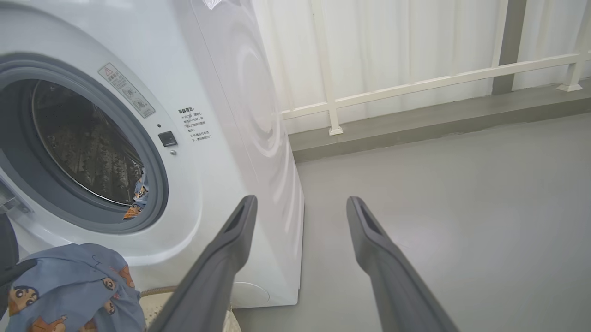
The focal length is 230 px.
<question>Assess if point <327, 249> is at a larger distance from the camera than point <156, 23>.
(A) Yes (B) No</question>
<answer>(A) Yes</answer>
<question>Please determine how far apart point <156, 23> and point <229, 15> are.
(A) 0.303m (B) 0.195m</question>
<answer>(B) 0.195m</answer>
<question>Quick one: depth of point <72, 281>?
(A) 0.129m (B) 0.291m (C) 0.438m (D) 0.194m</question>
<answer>(B) 0.291m</answer>
